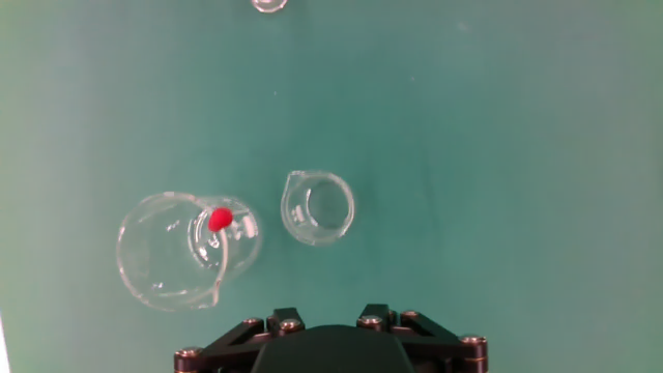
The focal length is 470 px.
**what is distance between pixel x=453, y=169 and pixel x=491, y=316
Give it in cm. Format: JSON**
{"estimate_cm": 13.8}

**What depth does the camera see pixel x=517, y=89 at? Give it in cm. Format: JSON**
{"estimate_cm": 41.7}

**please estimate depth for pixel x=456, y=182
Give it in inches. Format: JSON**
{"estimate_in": 16.8}

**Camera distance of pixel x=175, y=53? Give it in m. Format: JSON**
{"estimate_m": 0.458}

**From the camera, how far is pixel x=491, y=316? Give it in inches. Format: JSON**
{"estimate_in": 16.7}

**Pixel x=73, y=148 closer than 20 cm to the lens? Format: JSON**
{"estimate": false}

